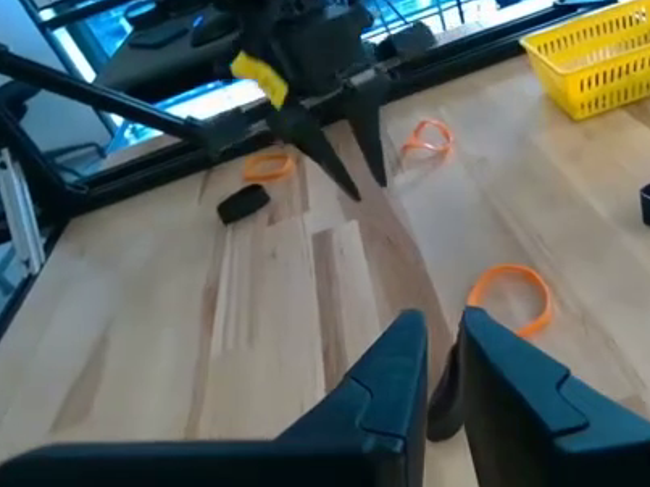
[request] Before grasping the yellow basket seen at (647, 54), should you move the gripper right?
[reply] yes
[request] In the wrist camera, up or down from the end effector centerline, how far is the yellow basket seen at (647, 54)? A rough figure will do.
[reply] Should be 48 millimeters up.
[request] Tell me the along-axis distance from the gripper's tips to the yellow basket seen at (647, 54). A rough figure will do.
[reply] Around 385 millimeters to go.
